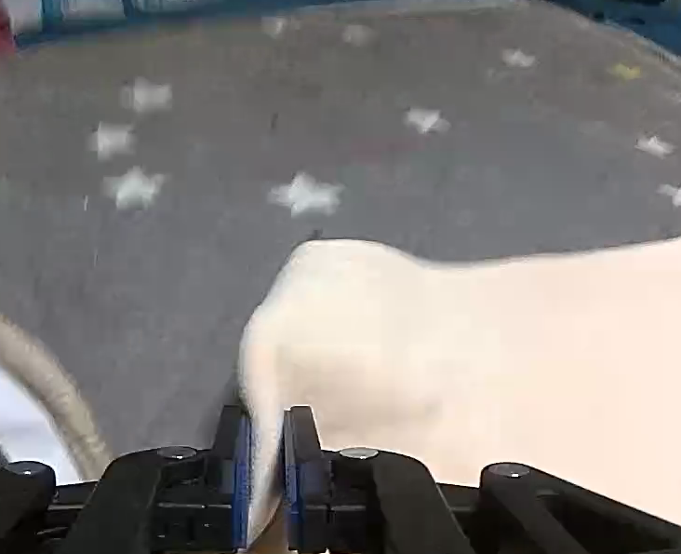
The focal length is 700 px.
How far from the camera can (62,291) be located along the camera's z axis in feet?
0.75

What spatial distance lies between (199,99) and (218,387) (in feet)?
0.66

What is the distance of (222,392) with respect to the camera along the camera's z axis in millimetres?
202

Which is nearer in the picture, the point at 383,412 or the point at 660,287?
the point at 383,412

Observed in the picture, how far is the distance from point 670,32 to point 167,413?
1779 mm

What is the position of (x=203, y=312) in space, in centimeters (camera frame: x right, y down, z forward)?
(-4.6, 1.2, 22.9)

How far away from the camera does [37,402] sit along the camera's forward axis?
0.633 ft

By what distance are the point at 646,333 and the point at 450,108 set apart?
18.6cm

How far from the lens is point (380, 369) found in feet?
0.64

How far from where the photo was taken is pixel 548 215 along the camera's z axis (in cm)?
29.3

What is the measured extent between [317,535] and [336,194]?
0.671 feet

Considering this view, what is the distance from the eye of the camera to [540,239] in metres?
0.28

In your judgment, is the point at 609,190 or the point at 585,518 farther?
the point at 609,190

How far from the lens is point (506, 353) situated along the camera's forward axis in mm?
218

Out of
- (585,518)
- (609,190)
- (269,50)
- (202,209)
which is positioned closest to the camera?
(585,518)

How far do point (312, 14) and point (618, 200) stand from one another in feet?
0.88

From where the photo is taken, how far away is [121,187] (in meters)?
0.28

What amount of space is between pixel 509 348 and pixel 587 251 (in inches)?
3.12

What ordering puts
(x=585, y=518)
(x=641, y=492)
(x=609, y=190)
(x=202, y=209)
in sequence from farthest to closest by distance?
1. (x=609, y=190)
2. (x=202, y=209)
3. (x=641, y=492)
4. (x=585, y=518)

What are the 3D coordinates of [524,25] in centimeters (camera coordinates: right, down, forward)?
(14.6, -19.3, 50.1)

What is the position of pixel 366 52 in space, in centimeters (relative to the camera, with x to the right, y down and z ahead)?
(1.8, -14.1, 42.1)

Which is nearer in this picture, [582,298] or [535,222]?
[582,298]

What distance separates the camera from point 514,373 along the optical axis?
0.692ft
